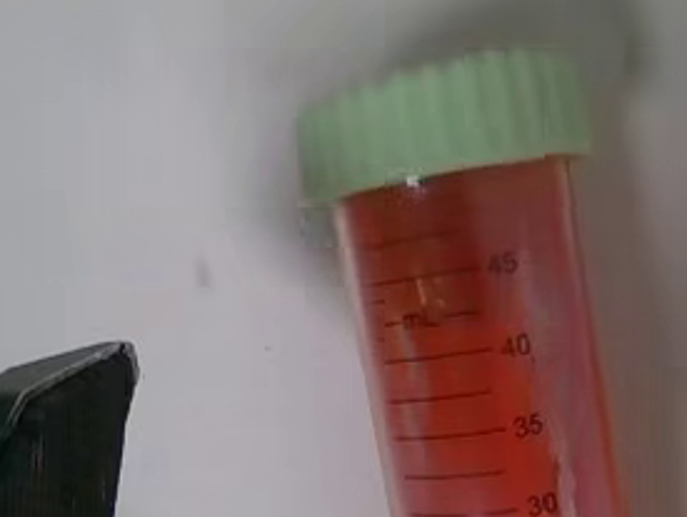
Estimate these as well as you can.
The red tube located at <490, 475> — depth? 108 millimetres
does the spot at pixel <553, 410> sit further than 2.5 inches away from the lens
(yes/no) yes
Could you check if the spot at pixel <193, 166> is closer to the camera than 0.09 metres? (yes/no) no
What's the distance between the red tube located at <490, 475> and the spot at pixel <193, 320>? 49 millimetres
